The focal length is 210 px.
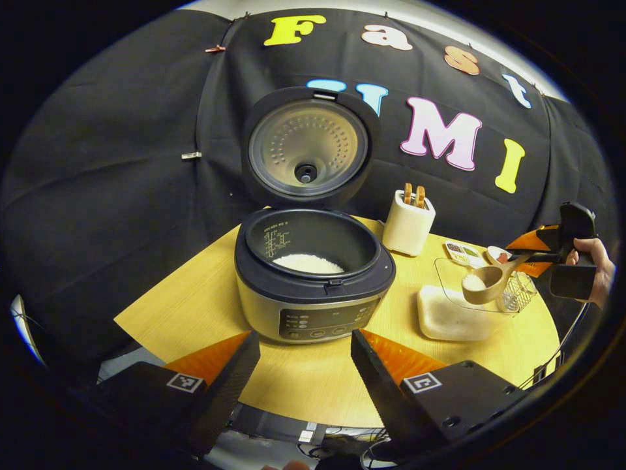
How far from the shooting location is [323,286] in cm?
22.6

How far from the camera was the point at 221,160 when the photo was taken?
0.835 m

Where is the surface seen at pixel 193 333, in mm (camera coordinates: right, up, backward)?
(-199, -187, -268)

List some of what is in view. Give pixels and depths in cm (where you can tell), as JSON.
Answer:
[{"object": "wooden spoon", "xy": [491, 281]}, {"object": "clear rice container", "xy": [452, 313]}, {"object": "rice cooker", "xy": [313, 294], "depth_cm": 21.5}]

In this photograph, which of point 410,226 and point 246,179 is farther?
point 410,226

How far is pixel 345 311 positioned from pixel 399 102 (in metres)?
0.853

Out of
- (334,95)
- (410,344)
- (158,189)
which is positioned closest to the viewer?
(334,95)

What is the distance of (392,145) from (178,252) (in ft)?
3.545

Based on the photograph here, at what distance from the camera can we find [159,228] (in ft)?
2.295

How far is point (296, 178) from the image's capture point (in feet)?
1.197

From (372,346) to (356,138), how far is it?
1.109 feet

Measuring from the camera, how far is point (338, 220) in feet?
1.274

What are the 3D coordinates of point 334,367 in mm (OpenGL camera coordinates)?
(34, -227, -253)

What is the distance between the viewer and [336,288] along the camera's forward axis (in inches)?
8.92

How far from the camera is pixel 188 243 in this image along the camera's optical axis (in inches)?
35.32

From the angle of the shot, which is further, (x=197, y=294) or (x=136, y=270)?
(x=136, y=270)

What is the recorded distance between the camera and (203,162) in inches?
32.17

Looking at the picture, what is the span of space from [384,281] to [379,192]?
2.084 feet
